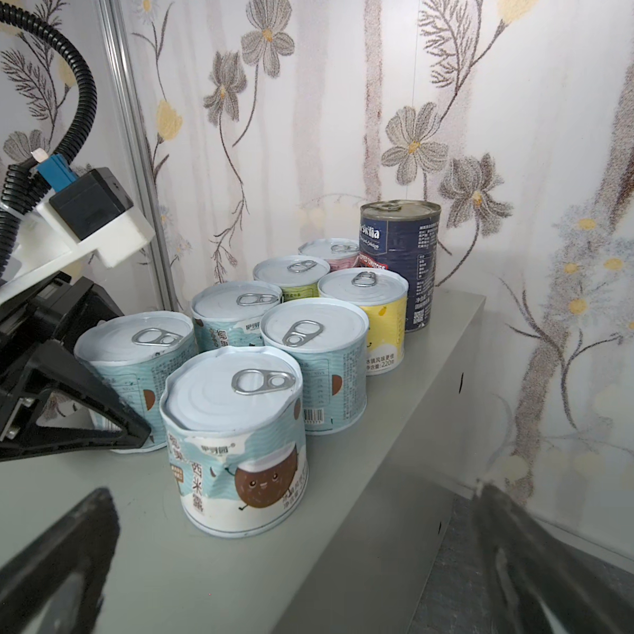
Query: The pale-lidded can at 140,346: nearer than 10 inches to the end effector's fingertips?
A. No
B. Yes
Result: B
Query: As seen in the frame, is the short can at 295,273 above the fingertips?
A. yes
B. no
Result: A
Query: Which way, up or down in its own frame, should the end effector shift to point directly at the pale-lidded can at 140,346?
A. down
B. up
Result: A
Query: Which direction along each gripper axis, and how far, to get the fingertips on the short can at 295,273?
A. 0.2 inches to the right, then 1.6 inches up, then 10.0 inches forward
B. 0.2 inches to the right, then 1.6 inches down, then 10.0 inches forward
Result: B
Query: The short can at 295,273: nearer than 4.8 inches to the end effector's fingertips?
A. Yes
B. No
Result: B
